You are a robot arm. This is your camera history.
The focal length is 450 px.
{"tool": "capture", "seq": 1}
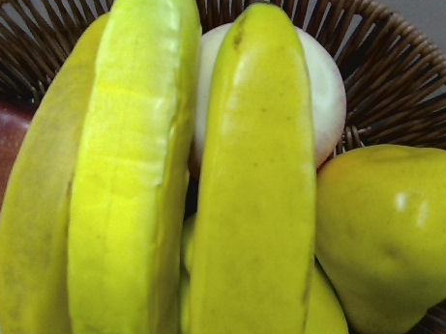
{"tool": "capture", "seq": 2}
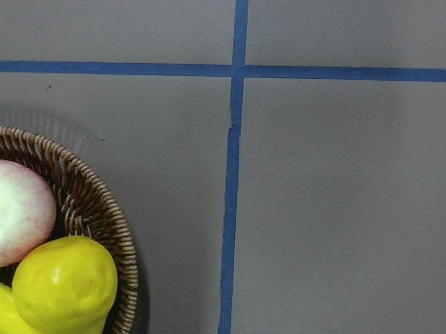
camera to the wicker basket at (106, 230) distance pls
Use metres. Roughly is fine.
About 0.34m.

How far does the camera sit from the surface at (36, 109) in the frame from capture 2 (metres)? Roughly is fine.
About 0.37m.

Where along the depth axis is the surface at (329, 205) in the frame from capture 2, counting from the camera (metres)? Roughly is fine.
About 0.35m.

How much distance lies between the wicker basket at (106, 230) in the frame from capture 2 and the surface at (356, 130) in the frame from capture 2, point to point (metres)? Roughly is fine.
About 0.21m.

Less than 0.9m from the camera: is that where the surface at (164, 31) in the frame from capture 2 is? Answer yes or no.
Yes.

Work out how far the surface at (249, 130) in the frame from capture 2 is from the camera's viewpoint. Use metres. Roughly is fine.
About 0.36m.

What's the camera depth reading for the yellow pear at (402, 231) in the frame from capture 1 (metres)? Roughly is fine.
About 0.16m.

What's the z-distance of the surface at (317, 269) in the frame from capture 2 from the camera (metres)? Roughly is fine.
About 0.35m.

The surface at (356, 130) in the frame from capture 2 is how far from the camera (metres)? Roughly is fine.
About 0.35m.

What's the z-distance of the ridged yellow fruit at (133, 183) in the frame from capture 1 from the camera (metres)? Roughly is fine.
About 0.14m.

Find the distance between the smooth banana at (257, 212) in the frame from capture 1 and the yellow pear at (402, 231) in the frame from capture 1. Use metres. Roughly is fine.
About 0.06m.

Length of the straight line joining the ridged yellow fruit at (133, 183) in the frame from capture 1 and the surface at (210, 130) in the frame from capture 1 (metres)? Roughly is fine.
About 0.03m.

